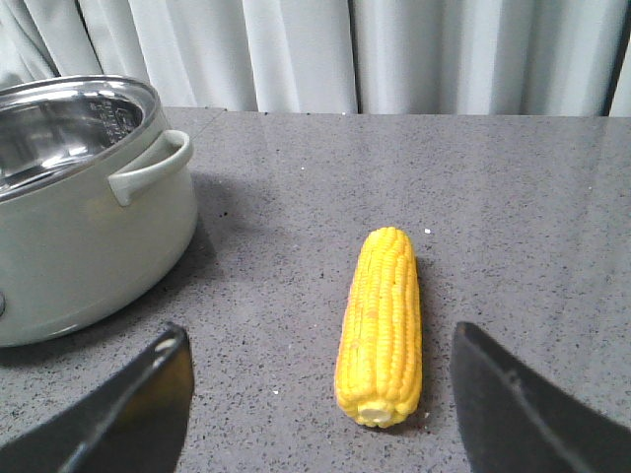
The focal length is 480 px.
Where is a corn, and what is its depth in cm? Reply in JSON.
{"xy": [378, 369], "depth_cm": 27.2}
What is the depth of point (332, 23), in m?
0.619
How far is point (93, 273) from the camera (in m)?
0.346
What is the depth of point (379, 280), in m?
0.327
